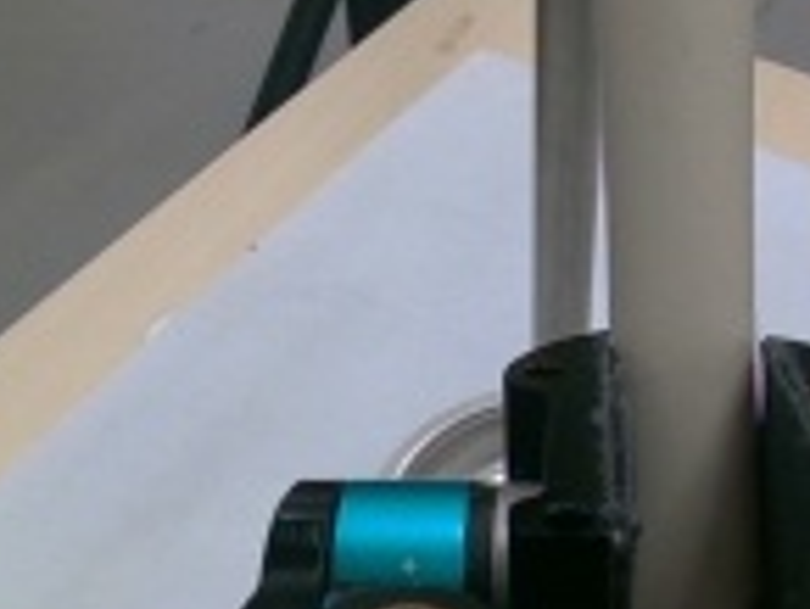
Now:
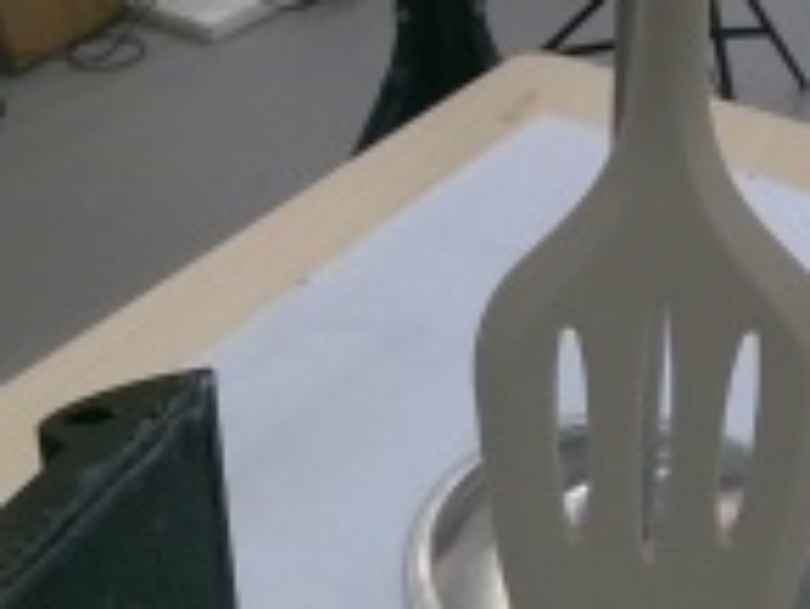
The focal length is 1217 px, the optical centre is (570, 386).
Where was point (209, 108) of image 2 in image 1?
out of view
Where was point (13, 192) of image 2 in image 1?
out of view
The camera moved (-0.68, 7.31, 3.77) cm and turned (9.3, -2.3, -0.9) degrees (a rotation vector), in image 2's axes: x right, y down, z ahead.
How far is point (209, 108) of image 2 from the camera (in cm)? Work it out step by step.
Same point in image 1: out of view, so can't triangulate
Estimated depth ~ 199.7 cm
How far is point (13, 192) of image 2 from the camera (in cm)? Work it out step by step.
Same point in image 1: out of view, so can't triangulate
Estimated depth ~ 178.9 cm
